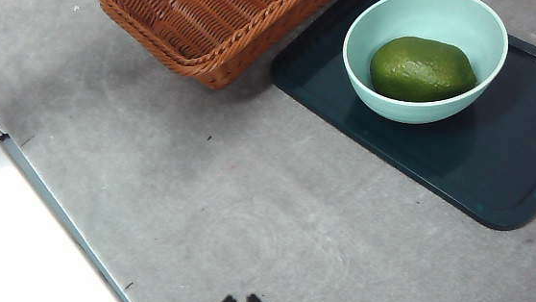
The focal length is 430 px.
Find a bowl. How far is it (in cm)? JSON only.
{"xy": [376, 26], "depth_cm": 37.3}
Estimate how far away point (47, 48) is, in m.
0.548
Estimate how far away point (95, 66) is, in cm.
51.1
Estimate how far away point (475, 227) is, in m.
0.328
